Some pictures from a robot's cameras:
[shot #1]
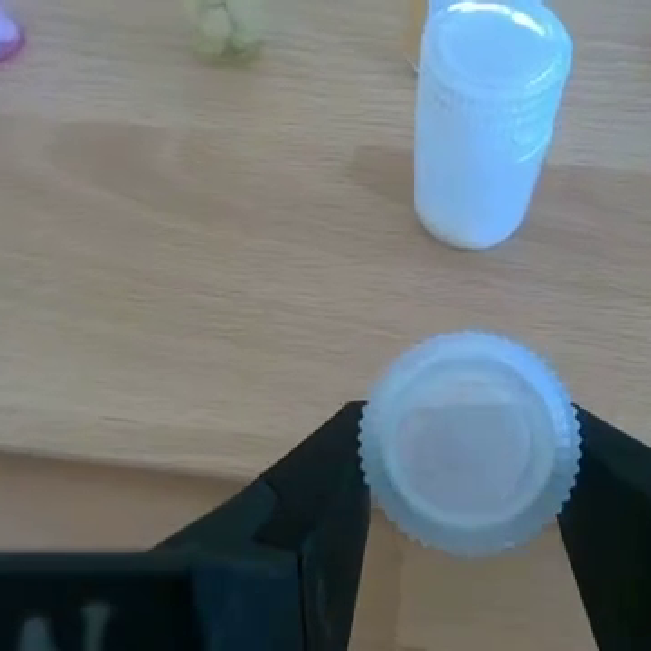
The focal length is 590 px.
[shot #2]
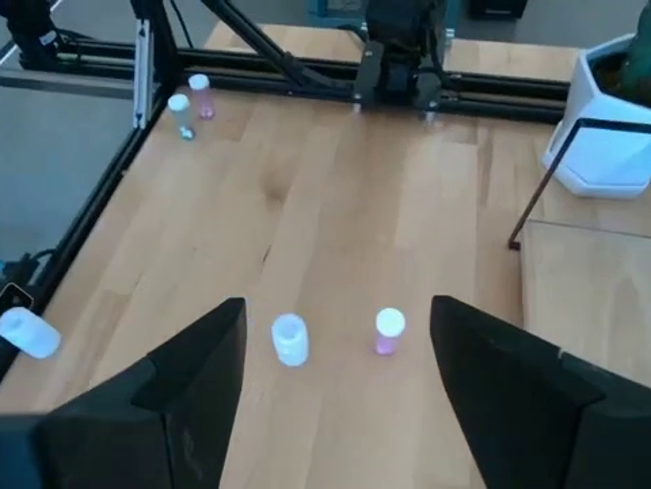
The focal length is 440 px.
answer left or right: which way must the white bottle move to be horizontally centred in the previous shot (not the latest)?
Left.
